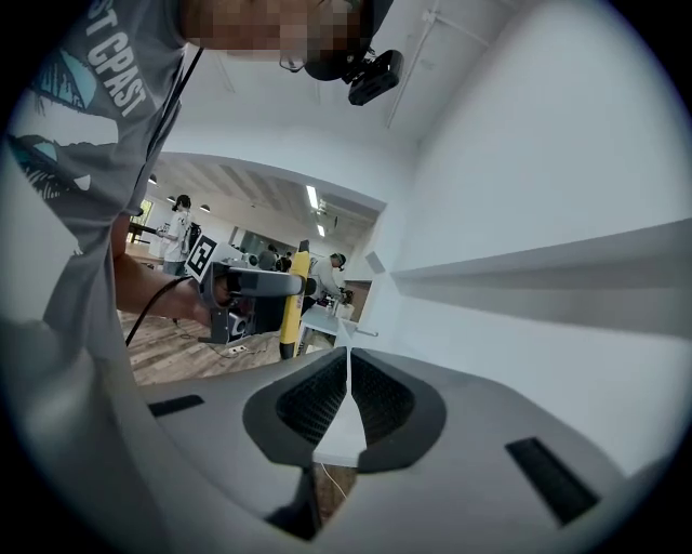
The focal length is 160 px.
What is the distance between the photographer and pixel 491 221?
0.413 metres

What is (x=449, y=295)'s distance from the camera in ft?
2.368

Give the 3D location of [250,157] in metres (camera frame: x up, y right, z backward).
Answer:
(1.264, -1.064, -1.398)

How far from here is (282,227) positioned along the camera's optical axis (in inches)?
175.11

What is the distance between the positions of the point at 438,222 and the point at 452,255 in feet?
0.919

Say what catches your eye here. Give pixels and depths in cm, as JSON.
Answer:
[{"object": "utility knife", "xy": [289, 315], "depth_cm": 20.4}]

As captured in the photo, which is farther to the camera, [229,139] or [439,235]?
[229,139]

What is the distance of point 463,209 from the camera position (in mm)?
582

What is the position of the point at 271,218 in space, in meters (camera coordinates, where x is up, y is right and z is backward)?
(1.628, -2.229, -4.384)

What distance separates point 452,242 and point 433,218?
0.318 meters

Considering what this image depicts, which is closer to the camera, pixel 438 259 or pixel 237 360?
pixel 438 259

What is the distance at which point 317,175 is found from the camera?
56.59 inches

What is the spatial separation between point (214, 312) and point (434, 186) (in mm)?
1222

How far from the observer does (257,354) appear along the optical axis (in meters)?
1.843

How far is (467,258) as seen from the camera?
0.488 metres

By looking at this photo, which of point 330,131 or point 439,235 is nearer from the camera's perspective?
point 439,235

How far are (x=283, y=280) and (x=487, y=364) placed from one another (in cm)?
63.9

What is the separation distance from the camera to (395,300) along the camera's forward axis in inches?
51.92
